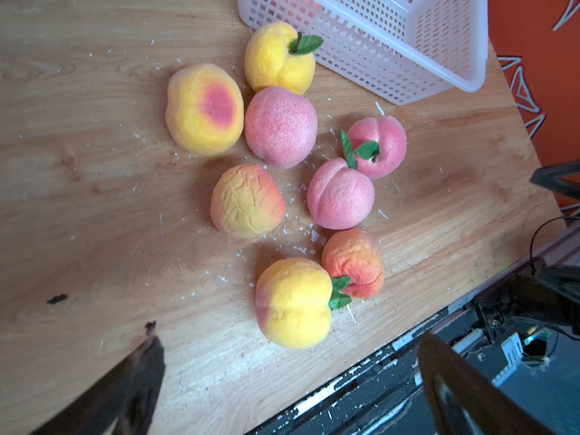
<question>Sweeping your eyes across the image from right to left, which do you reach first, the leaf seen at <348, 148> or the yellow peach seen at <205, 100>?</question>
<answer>The leaf</answer>
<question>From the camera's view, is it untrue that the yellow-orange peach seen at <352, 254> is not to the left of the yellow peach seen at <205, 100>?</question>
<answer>No</answer>
